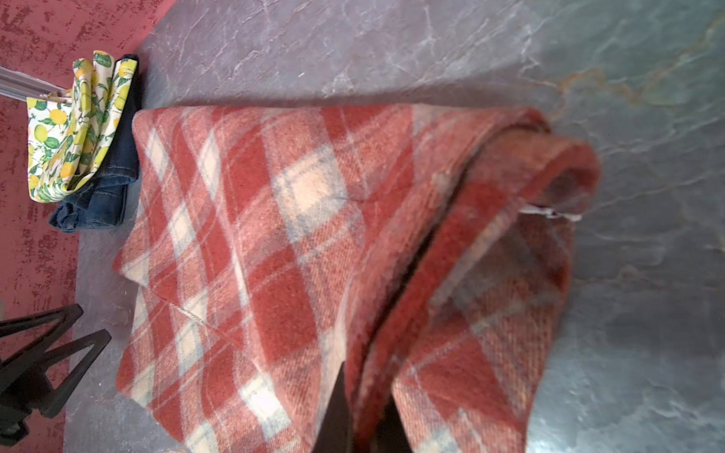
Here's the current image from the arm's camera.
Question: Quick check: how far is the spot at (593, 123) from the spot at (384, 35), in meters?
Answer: 0.132

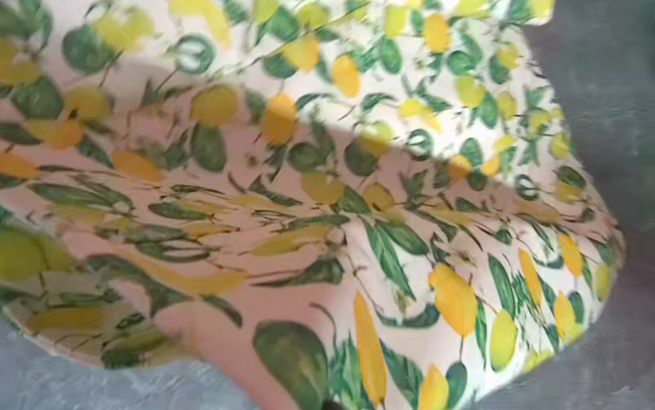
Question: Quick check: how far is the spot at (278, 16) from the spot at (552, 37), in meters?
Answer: 0.236

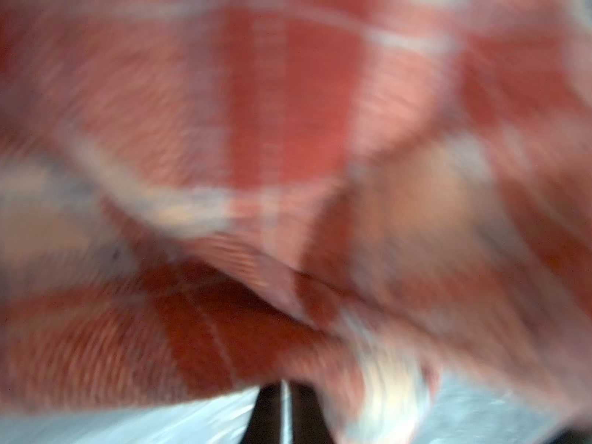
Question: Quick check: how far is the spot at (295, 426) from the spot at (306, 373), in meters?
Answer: 0.020

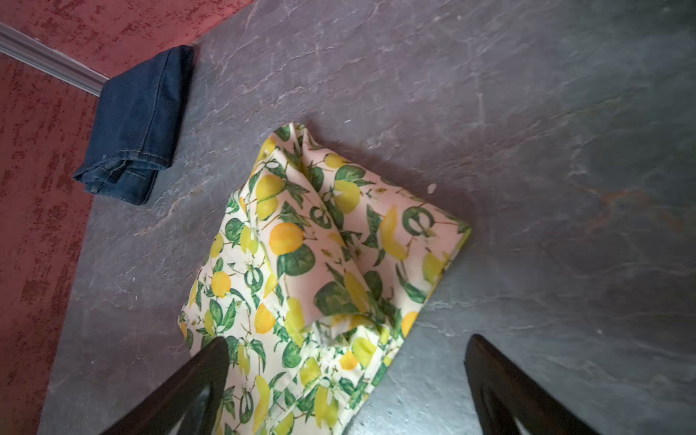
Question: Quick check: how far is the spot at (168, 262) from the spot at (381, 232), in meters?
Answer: 0.308

